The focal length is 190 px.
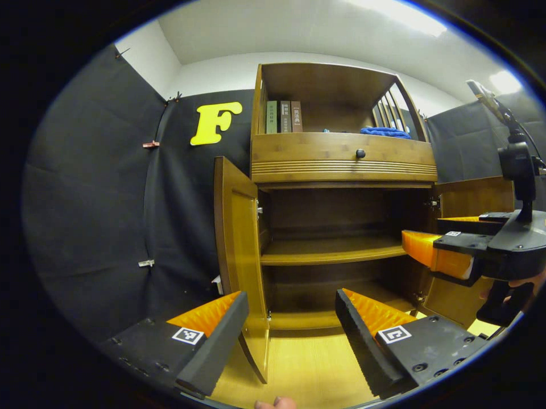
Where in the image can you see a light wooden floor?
(309, 368)

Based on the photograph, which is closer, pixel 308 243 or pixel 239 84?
pixel 308 243

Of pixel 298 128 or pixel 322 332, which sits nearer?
pixel 322 332

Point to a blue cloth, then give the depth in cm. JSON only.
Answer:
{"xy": [385, 133], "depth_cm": 50.3}

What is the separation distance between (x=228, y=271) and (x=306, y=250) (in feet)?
1.318

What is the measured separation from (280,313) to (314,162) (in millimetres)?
604

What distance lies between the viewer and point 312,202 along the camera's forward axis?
777 mm

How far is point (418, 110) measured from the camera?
953 mm

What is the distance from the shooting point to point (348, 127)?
849 millimetres

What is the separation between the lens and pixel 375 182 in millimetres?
432

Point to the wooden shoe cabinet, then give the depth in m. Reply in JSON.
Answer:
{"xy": [343, 164], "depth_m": 0.439}

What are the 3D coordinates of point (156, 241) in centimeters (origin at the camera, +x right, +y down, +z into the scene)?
(-66.9, 23.3, 86.0)

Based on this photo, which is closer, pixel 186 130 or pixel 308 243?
pixel 308 243

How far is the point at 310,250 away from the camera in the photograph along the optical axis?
0.544 metres

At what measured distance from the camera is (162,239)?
0.879 meters

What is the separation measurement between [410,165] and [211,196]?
88.9 cm

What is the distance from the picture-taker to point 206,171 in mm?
924

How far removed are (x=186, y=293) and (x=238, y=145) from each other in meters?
1.025

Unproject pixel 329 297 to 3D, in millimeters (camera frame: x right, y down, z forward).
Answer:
(232, 456, 662)

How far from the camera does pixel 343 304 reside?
110 mm
